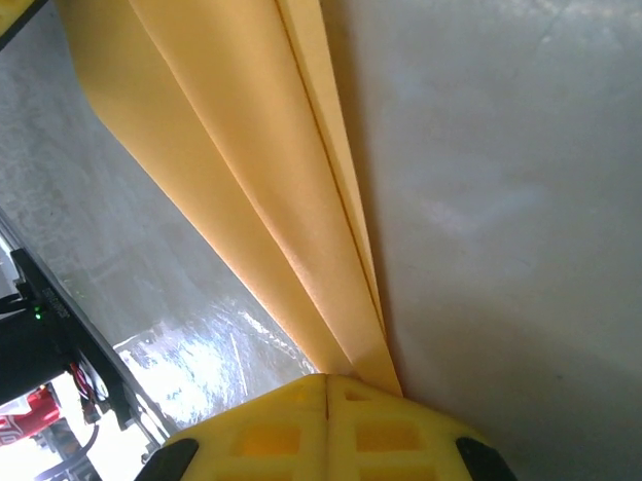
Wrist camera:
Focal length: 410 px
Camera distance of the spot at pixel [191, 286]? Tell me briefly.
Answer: I'd estimate 0.133 meters.
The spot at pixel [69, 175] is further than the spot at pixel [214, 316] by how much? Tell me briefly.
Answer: About 0.055 meters.
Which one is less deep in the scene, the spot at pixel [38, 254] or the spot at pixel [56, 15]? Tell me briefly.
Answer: Pretty sure it's the spot at pixel [56, 15].
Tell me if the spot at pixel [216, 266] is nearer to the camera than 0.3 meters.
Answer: Yes.
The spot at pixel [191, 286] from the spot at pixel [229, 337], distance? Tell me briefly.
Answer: About 0.022 meters, straight-line.
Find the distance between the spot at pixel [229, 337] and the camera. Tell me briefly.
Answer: Roughly 0.127 meters.
